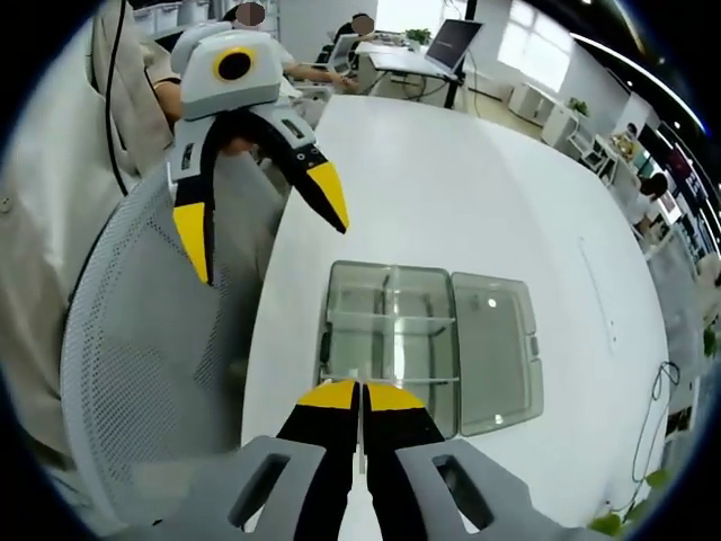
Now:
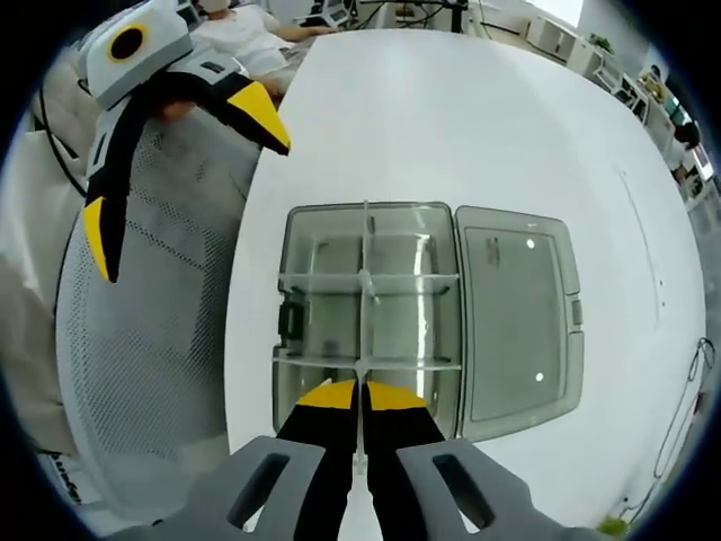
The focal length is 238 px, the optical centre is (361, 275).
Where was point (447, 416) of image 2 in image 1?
[446, 422]
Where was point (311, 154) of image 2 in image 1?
hidden
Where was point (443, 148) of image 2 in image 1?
[437, 223]
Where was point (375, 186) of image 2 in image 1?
[386, 249]
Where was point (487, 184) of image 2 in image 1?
[468, 254]
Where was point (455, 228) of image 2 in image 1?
[451, 287]
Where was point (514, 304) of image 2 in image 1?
[489, 341]
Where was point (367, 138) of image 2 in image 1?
[379, 207]
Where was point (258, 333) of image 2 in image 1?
[283, 359]
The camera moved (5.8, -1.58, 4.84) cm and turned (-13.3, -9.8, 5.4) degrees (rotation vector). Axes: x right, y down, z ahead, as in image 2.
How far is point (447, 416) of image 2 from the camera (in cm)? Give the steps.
Match in image 1: (446, 422)
Lens distortion: too large to triangulate
Depth: about 12.7 cm
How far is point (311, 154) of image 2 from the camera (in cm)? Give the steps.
Match in image 1: hidden, so can't triangulate
Depth: about 23.8 cm
